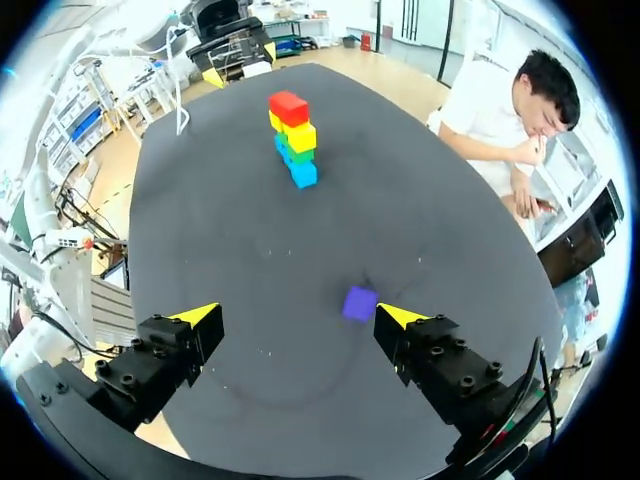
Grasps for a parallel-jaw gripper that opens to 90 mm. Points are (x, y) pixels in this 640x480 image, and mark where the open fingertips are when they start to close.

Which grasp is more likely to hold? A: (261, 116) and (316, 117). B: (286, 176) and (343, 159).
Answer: A

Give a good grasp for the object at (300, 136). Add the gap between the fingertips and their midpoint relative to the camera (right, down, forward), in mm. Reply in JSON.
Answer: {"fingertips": [[267, 126], [314, 113]], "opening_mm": 70, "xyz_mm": [-20, -159, 266]}

